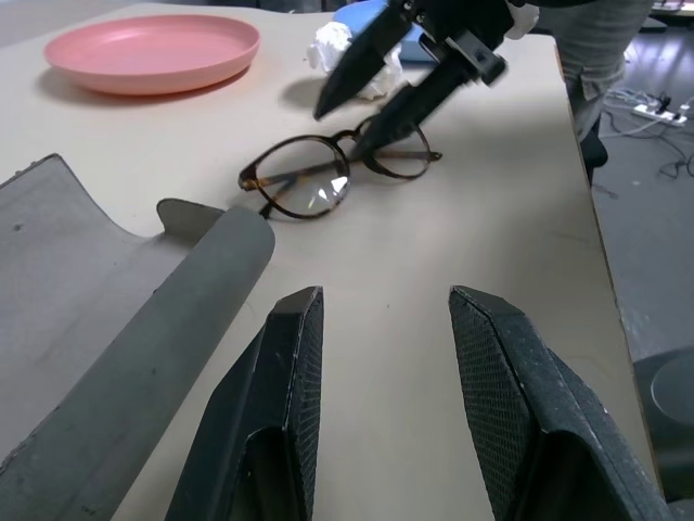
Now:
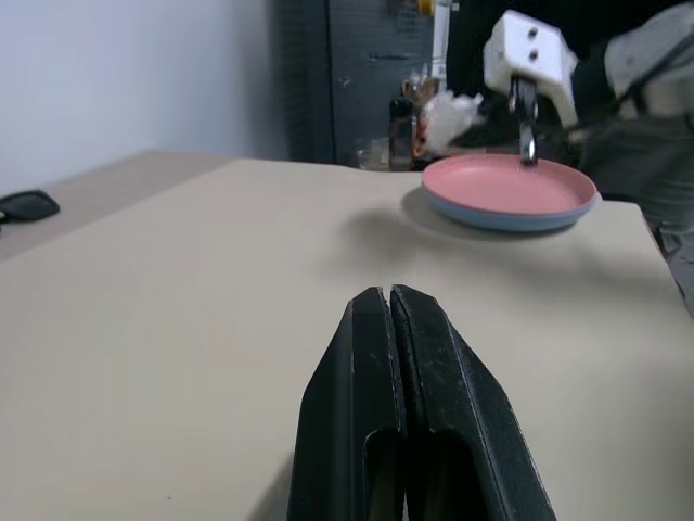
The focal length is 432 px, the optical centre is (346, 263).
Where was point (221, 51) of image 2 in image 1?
out of view
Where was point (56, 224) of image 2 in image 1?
out of view
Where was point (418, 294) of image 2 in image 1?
on the gripper
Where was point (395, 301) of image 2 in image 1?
on the gripper
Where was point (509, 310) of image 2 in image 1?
hidden
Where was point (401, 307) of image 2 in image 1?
on the gripper
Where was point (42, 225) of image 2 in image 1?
out of view
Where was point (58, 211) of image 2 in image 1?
out of view
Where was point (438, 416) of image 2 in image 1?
on the gripper
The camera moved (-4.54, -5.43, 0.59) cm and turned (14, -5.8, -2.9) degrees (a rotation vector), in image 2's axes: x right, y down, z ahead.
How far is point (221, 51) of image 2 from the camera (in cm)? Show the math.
Same point in image 1: out of view, so can't triangulate
Estimated depth ~ 89.4 cm
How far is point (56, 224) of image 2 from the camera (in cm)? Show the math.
Same point in image 1: out of view, so can't triangulate
Estimated depth ~ 49.6 cm
